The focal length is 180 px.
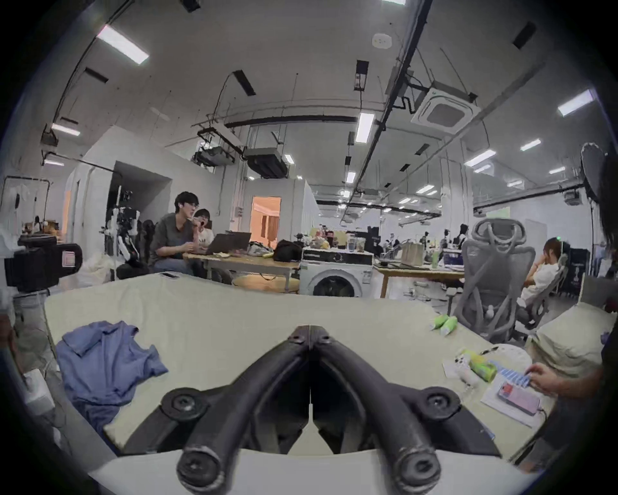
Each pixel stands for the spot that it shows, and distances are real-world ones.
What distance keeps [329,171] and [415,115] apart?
20.602 ft

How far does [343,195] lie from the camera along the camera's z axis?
8.345 meters

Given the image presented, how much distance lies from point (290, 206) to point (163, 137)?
587.7 cm

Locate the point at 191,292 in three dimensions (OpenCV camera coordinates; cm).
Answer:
(-67.3, 25.9, 89.7)

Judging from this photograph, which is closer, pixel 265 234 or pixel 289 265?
pixel 289 265

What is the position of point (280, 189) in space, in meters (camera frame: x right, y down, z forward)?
(-1.041, -2.116, 6.373)

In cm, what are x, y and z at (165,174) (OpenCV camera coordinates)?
(-380.9, -195.4, 363.4)

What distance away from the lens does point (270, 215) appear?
6702mm

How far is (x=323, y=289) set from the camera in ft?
4.897

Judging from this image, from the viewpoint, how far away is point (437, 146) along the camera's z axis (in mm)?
5468

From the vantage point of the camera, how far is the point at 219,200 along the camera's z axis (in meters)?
5.901

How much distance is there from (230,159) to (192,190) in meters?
1.685

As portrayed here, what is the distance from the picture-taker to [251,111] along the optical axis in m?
4.675

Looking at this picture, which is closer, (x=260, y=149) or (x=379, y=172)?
(x=260, y=149)

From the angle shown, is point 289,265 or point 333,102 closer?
point 289,265

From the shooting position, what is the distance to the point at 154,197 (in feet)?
12.819

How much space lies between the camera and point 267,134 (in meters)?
6.472

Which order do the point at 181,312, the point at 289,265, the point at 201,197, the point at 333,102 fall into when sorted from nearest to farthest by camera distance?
the point at 181,312, the point at 289,265, the point at 333,102, the point at 201,197

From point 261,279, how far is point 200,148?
540.4cm

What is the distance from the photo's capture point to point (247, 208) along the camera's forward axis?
6430 mm

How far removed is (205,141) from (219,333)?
19.298 feet

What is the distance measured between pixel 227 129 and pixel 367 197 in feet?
22.310

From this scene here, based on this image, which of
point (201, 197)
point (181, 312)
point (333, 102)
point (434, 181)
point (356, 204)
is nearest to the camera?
point (181, 312)
